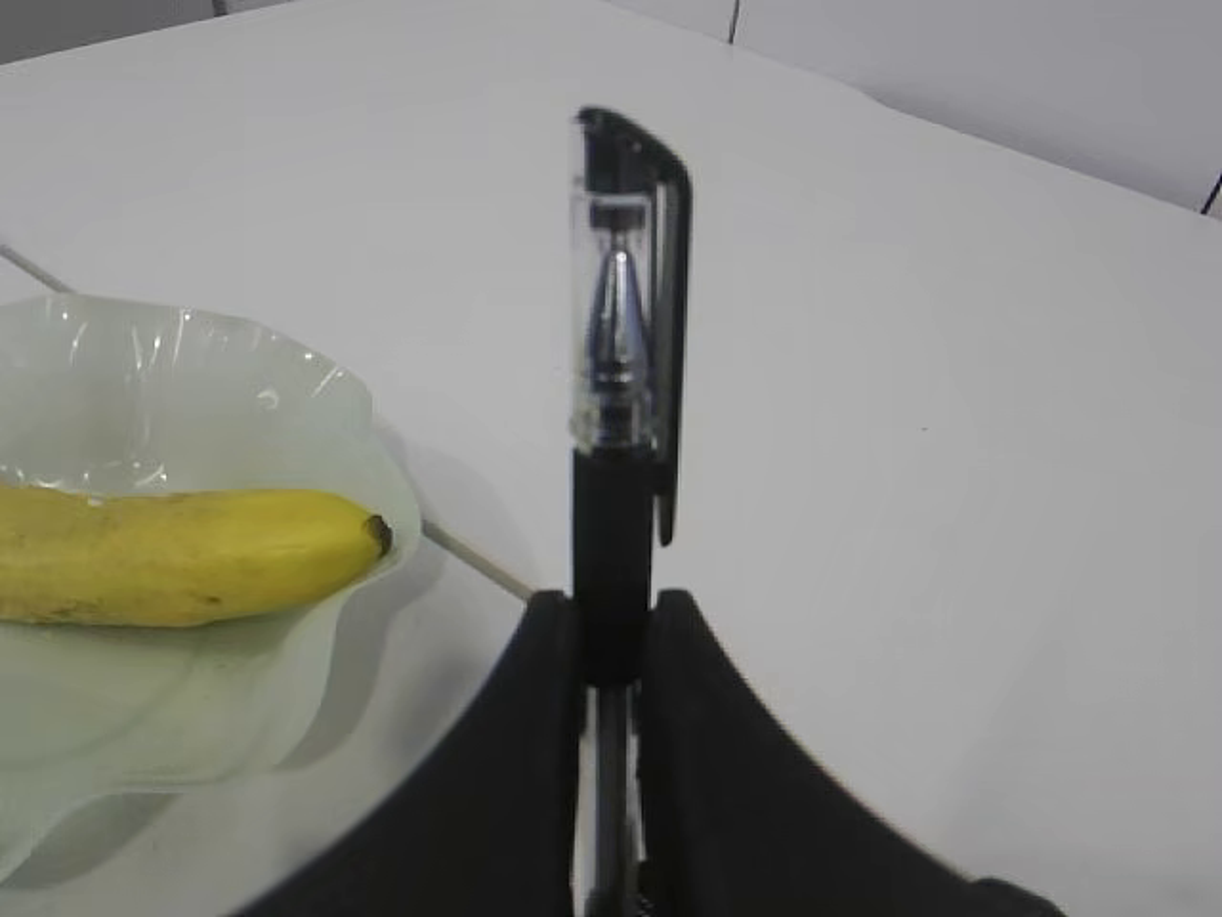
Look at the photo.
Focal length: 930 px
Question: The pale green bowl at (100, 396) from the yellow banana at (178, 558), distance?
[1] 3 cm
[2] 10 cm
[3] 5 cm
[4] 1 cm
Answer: 2

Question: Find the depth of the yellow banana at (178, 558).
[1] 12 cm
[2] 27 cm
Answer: 2

